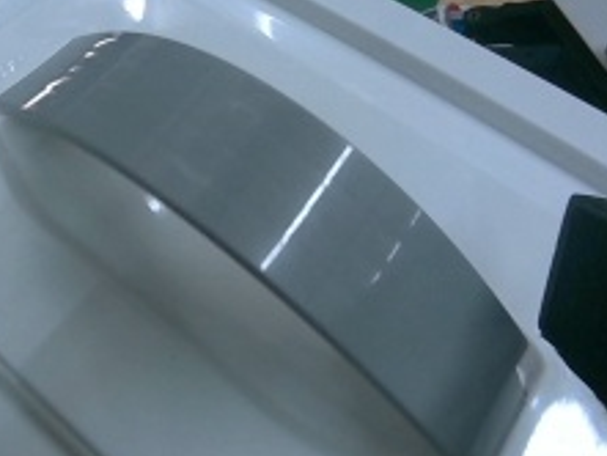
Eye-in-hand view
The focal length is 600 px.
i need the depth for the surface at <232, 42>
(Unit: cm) ~20.2 centimeters
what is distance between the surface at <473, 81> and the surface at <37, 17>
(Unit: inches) ~5.8 inches
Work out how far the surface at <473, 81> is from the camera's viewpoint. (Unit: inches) ~7.8 inches
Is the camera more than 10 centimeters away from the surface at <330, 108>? yes
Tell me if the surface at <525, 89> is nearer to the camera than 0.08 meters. no
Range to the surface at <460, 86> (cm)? ~19.9 centimeters
